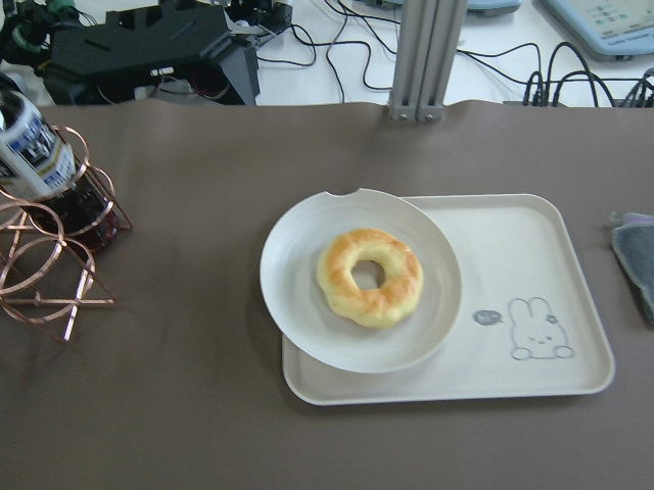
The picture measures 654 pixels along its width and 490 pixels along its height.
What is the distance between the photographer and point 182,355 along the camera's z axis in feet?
1.61

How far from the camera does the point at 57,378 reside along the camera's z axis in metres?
0.49

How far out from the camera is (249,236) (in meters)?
0.57

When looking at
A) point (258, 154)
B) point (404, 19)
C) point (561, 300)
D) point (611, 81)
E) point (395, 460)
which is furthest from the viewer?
point (611, 81)

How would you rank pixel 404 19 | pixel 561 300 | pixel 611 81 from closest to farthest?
pixel 561 300
pixel 404 19
pixel 611 81

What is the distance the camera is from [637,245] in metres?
0.49

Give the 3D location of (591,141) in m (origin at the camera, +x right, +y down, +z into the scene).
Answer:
(0.323, -0.131, 0.581)

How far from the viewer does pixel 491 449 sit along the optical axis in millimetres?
403

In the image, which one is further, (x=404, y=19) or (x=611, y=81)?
(x=611, y=81)

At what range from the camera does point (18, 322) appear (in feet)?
1.74

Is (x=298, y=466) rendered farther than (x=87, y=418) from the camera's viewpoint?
No

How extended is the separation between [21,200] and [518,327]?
47.6 cm

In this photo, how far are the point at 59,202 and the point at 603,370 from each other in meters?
0.52

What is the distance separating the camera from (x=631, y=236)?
0.49 meters

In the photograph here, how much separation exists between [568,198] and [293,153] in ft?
1.11

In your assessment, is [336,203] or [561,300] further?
[336,203]

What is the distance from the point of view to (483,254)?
1.657ft

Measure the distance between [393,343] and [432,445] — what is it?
9.4cm

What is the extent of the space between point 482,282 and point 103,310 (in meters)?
0.41

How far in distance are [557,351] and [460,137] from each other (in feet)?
0.98

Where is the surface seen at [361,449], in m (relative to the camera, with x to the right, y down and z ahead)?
(0.030, 0.180, 0.423)

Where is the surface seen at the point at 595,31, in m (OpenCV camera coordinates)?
(0.470, -0.381, 0.830)

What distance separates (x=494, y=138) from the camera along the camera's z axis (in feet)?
1.98
